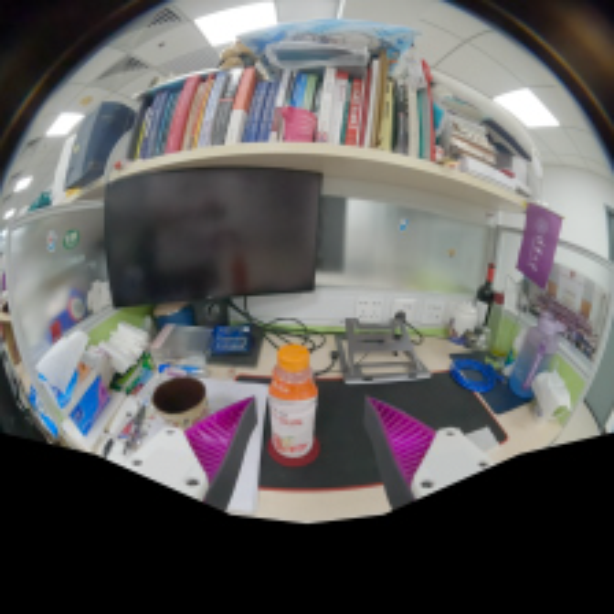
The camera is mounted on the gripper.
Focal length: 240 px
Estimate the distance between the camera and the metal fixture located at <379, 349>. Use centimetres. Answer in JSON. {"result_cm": 60.5}
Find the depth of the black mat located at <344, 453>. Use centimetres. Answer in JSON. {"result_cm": 34.3}
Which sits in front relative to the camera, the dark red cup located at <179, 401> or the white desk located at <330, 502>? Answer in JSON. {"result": "white desk"}
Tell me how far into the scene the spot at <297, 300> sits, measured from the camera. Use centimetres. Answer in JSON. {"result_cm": 72.0}
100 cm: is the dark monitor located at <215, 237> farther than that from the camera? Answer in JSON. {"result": false}
